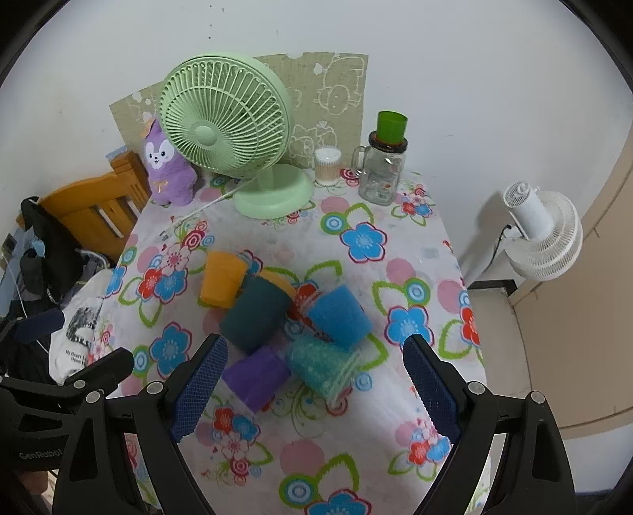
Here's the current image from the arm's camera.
Which object, point <177, 239> or the dark teal cup @ <255, 312>, has more distance to the camera?
A) point <177, 239> B) the dark teal cup @ <255, 312>
=> A
Work out how much farther point <386, 235> lies from the camera than the translucent teal cup @ <323, 366> does.
A) 20.2 inches B) 7.1 inches C) 4.2 inches D) 12.0 inches
=> B
Is point <290, 438> located more distant from the camera compared to the orange cup @ <222, 279>?
A) No B) Yes
=> A
What distance separates the blue cup @ <340, 314> from the camera?
A) 5.9 inches B) 23.7 inches C) 11.8 inches
=> C
Distance of the purple cup @ <257, 376> relative to the orange cup @ <222, 279>?
A) 6.0 inches B) 3.1 inches C) 11.6 inches
=> A
Where along the depth axis is the purple cup @ <257, 376>, counting from the camera?
A) 10.2 inches B) 20.1 inches
=> A
